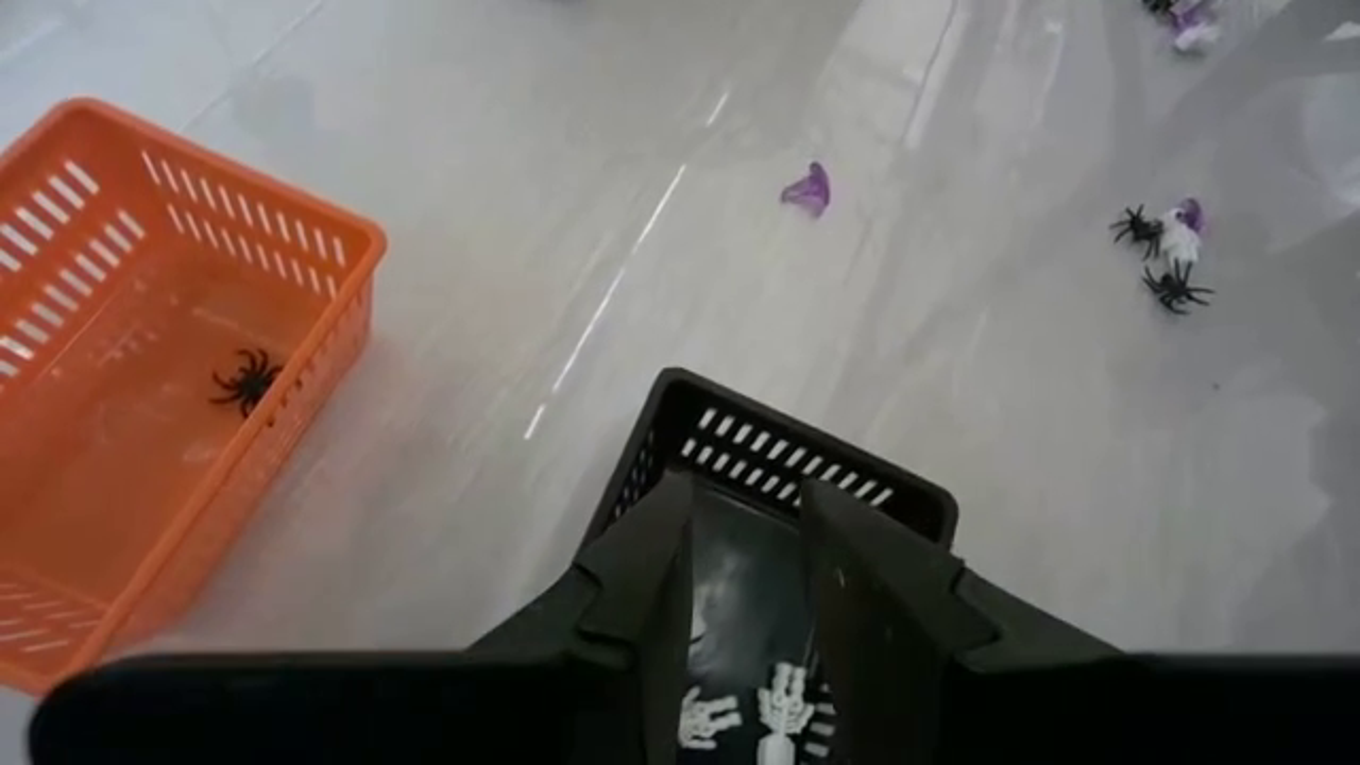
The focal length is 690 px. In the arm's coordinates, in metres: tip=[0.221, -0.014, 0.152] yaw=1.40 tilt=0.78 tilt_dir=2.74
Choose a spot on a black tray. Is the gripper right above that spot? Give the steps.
Black tray: at (710, 434)
Where the gripper would land: (619, 609)
Offset right in the image ~ 0.027 m
Offset up in the image ~ 0.057 m
Image right, in the arm's axes = (cos(yaw), sin(yaw)) = (cos(1.40), sin(1.40)) = (0.170, 0.985)
Image up, in the arm's axes = (-sin(yaw), cos(yaw)) = (-0.985, 0.170)
Move = offset right * image right + offset up * image up = 0.027 * (0.170, 0.985) + 0.057 * (-0.985, 0.170) = (-0.052, 0.036) m
Goal = tip + move = (0.221, -0.014) + (-0.052, 0.036) = (0.169, 0.022) m
Length of the move = sqrt((-0.052)**2 + 0.036**2) = 0.063 m
Lined up (within 0.02 m)? 0.063 >= 0.02, so no
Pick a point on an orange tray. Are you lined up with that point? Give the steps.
Orange tray: at (177, 262)
Where the gripper would land: (619, 609)
Offset right in the image ~ -0.174 m
Offset up in the image ~ 0.121 m
Image right, in the arm's axes = (cos(yaw), sin(yaw)) = (cos(1.40), sin(1.40)) = (0.170, 0.985)
Image up, in the arm's axes = (-sin(yaw), cos(yaw)) = (-0.985, 0.170)
Move = offset right * image right + offset up * image up = -0.174 * (0.170, 0.985) + 0.121 * (-0.985, 0.170) = (-0.149, -0.151) m
Goal = tip + move = (0.221, -0.014) + (-0.149, -0.151) = (0.072, -0.165) m
Length of the move = sqrt((-0.149)**2 + (-0.151)**2) = 0.212 m
Lined up (within 0.02 m)? 0.212 >= 0.02, so no
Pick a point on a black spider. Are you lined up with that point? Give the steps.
Black spider: at (251, 379)
Where the gripper would land: (619, 609)
Offset right in the image ~ -0.138 m
Offset up in the image ~ 0.076 m
Image right, in the arm's axes = (cos(yaw), sin(yaw)) = (cos(1.40), sin(1.40)) = (0.170, 0.985)
Image up, in the arm's axes = (-sin(yaw), cos(yaw)) = (-0.985, 0.170)
Move = offset right * image right + offset up * image up = -0.138 * (0.170, 0.985) + 0.076 * (-0.985, 0.170) = (-0.098, -0.123) m
Goal = tip + move = (0.221, -0.014) + (-0.098, -0.123) = (0.123, -0.137) m
Length of the move = sqrt((-0.098)**2 + (-0.123)**2) = 0.157 m
Lined up (within 0.02 m)? 0.157 >= 0.02, so no
